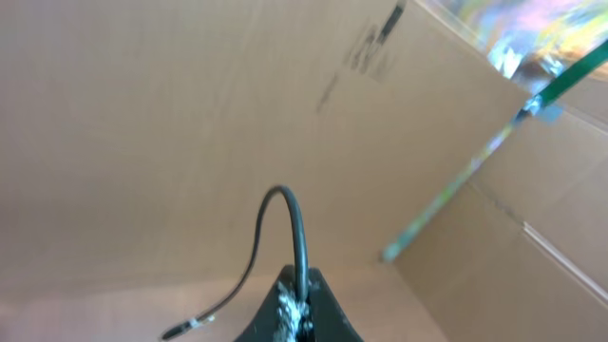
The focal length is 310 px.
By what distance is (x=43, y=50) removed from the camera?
13.94 inches

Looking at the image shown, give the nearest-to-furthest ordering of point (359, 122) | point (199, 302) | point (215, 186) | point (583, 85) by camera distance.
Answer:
1. point (215, 186)
2. point (359, 122)
3. point (199, 302)
4. point (583, 85)

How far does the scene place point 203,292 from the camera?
75.0 cm

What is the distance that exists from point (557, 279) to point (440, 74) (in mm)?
634

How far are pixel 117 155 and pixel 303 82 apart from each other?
32.1cm

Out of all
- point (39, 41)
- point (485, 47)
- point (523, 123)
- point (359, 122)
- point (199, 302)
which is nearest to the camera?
point (39, 41)

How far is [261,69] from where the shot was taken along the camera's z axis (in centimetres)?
48.2

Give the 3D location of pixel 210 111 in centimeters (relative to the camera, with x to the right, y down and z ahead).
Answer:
(-15.1, -9.6, 49.3)

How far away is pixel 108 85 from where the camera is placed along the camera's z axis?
1.331 feet

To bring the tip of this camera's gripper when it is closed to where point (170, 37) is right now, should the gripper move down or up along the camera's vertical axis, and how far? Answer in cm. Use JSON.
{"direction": "up", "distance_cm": 20.8}

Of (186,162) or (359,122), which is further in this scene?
(359,122)

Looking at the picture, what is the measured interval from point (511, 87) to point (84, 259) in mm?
1076

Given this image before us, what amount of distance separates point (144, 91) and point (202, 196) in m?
0.239

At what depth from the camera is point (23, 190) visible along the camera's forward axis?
0.452 meters

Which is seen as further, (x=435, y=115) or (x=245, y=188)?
(x=435, y=115)

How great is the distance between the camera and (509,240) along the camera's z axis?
0.904m

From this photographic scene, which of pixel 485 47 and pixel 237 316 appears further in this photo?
pixel 485 47

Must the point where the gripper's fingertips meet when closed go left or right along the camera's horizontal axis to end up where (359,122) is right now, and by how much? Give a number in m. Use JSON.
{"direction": "right", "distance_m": 0.116}

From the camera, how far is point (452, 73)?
68.1 cm

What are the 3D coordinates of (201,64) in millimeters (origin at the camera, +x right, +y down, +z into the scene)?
(-147, -153, 438)

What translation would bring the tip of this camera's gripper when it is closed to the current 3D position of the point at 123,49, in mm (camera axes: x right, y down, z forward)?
(-229, -187, 290)

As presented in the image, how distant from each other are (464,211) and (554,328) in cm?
37.7

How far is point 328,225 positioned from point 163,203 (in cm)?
45.2

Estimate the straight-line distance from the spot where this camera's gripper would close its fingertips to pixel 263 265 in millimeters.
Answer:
812

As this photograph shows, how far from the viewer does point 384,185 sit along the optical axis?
862 mm

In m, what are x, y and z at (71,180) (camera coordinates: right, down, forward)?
(-0.361, 0.014, 0.473)

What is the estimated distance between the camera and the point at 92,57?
377 millimetres
